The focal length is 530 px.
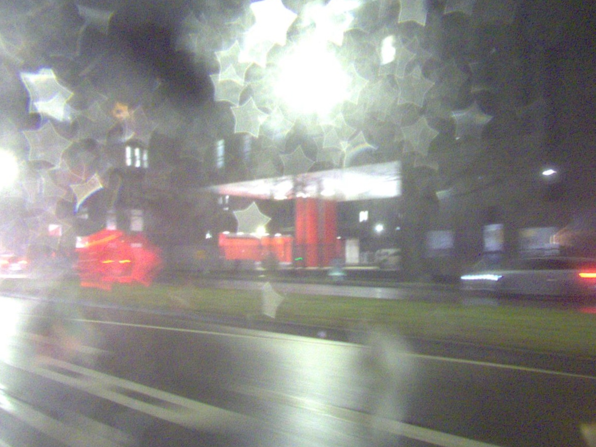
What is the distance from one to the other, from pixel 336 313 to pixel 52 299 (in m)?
8.81

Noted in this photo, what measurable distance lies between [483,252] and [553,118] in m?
7.66

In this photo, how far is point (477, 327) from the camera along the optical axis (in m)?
8.22

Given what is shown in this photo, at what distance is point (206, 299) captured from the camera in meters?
14.0

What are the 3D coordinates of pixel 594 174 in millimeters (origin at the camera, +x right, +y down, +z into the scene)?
(14481, -2324, 25874)

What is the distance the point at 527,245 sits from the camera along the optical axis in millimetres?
27752

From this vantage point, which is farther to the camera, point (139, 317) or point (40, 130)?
point (40, 130)

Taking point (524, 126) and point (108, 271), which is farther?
point (108, 271)

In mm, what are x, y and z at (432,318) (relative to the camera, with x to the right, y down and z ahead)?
(2553, 1744, 9953)

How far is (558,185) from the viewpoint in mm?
26970

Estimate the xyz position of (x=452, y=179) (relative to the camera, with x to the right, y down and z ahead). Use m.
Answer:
(8.98, -2.47, 30.74)

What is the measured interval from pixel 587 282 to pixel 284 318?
11.4 metres

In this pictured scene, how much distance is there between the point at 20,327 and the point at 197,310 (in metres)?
3.47

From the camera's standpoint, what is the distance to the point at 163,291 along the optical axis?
54.1ft

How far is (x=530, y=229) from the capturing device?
2768cm

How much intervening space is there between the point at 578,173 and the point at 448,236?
7.48m

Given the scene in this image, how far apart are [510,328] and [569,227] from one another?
21.0 meters

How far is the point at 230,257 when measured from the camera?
1696 inches

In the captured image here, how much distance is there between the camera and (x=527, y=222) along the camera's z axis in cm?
2782

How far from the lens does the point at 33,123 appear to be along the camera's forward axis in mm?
69602

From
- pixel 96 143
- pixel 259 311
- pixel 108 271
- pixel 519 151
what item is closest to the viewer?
pixel 259 311

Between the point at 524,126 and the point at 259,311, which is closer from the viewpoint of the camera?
the point at 259,311

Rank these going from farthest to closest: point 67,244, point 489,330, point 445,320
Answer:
point 67,244 > point 445,320 > point 489,330
